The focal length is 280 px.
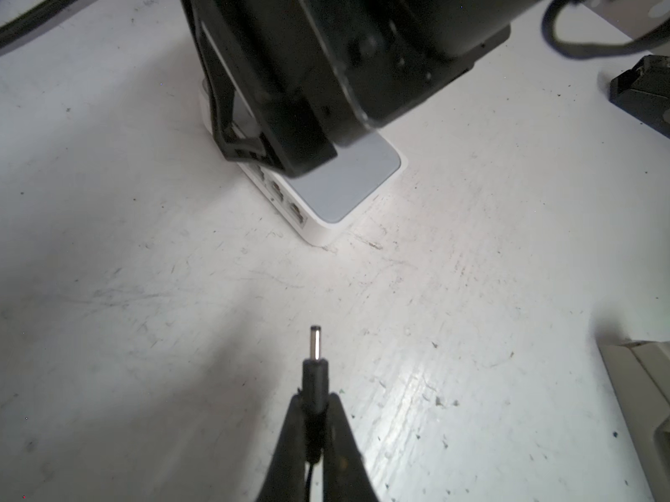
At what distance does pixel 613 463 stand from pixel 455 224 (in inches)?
5.59

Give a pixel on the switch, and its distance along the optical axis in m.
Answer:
[347, 186], 0.145 m

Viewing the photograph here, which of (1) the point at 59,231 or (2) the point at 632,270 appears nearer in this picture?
(1) the point at 59,231

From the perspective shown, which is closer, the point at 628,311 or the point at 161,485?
the point at 161,485

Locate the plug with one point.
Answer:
[315,361]

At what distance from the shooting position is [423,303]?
161 mm

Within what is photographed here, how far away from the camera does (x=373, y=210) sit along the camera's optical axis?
171 mm

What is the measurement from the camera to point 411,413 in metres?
0.14

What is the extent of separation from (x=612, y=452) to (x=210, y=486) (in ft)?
0.68

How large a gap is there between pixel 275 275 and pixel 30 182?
0.411 feet

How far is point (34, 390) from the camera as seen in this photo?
0.10m

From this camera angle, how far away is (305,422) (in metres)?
0.09

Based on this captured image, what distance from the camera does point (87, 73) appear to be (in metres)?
0.15

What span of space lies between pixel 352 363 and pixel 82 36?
0.769ft

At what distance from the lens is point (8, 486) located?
3.71 inches

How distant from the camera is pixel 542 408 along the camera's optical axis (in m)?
0.16

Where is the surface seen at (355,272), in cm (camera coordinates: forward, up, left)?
(15.6, -1.1, -1.1)

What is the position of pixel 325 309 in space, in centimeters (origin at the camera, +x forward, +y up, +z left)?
(14.5, -2.8, 0.5)

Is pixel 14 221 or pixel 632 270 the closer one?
pixel 14 221
